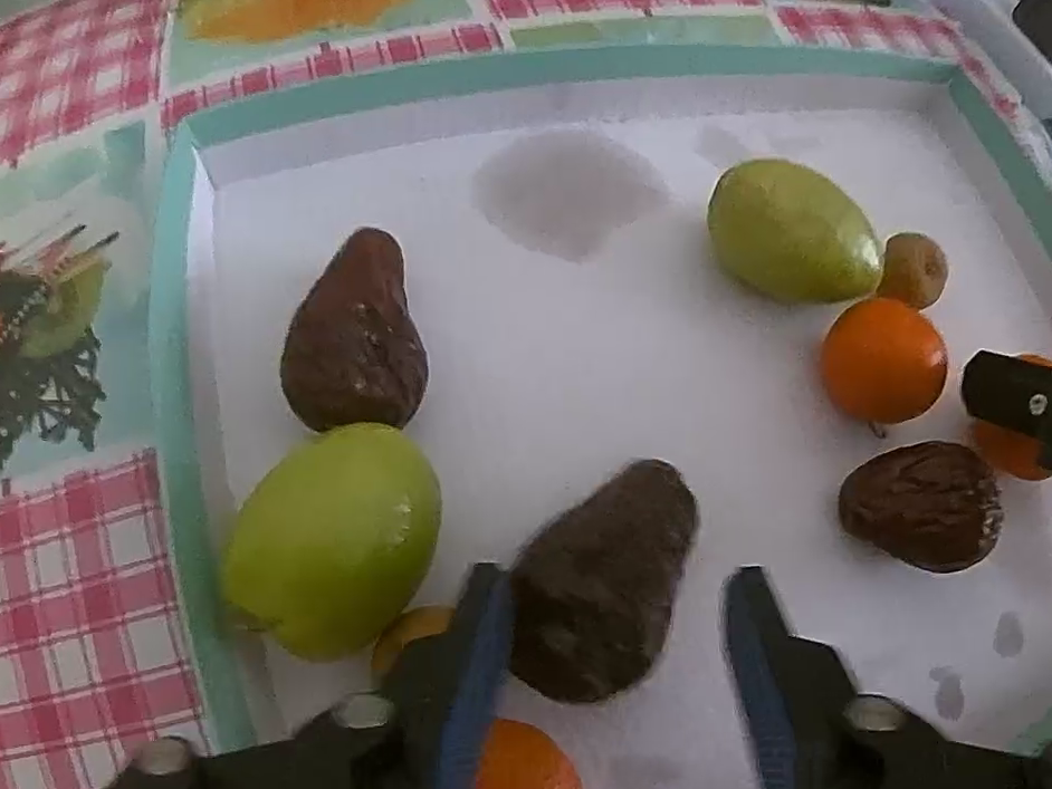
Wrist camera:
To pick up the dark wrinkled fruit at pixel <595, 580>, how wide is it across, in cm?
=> about 3.0 centimeters
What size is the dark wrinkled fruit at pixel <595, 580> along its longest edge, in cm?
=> about 5.1 centimeters
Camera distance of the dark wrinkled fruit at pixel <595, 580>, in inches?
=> about 4.9 inches
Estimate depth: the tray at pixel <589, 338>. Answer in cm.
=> about 18.4 centimeters
